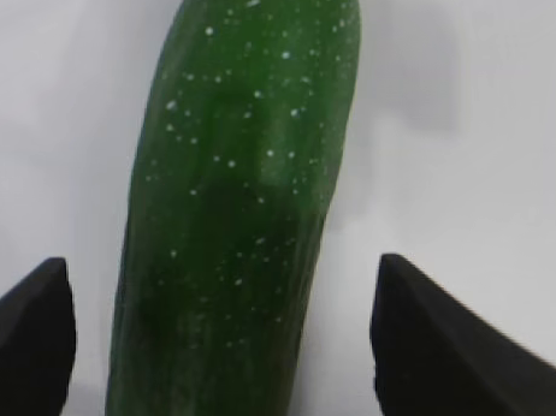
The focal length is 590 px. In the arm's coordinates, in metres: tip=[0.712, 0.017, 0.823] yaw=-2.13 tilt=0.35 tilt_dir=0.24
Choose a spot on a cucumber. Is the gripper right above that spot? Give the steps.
Cucumber: pixel (235, 208)
Going straight down, the gripper lands at: (219, 296)
Gap right in the image ≈ 0.003 m
Gap up in the image ≈ 0.020 m
Image right, in the arm's axes = (cos(yaw), sin(yaw)) = (cos(-2.13), sin(-2.13)) = (-0.531, -0.848)
Image up, in the arm's axes = (-sin(yaw), cos(yaw)) = (0.848, -0.531)
Move = gap right × image right + gap up × image up = 0.003 × (-0.531, -0.848) + 0.020 × (0.848, -0.531) = (0.015, -0.013) m
Goal = tip + move = (0.712, 0.017) + (0.015, -0.013) = (0.727, 0.004) m
Distance to move = √(0.015² + (-0.013)²) = 0.01985 m
Lined up (within 0.02 m)? 0.01985 < 0.02, so yes
